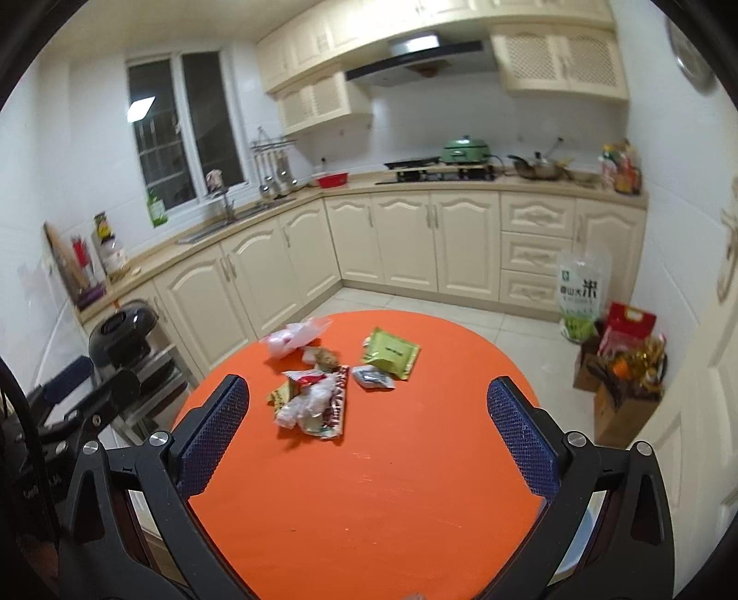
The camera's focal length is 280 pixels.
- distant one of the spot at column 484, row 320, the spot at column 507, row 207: The spot at column 484, row 320.
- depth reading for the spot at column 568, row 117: 3.7 feet.
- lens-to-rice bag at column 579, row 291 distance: 3.6 feet.
